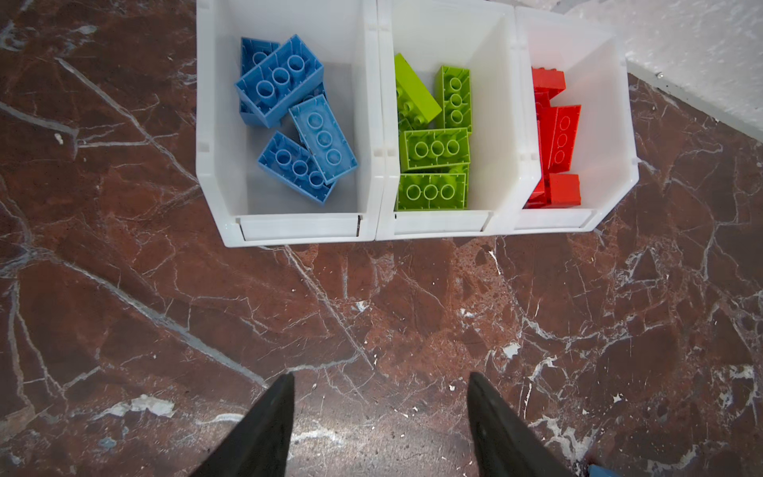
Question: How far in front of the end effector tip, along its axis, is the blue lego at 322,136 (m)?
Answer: The forward offset of the blue lego at 322,136 from the gripper's fingertips along the gripper's pointing direction is 0.180 meters.

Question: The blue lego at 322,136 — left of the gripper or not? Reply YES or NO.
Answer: YES

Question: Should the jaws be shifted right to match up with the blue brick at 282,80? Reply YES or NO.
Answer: NO

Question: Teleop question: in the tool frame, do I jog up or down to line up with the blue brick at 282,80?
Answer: In the end effector's frame, pointing straight at the blue brick at 282,80 requires the gripper to move up.

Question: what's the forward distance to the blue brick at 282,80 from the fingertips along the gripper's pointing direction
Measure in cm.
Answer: The approach-axis offset between the TCP and the blue brick at 282,80 is 19.2 centimeters.

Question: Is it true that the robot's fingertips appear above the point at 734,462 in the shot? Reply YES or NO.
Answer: YES.

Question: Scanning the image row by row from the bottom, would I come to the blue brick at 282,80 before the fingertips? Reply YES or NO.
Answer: NO.

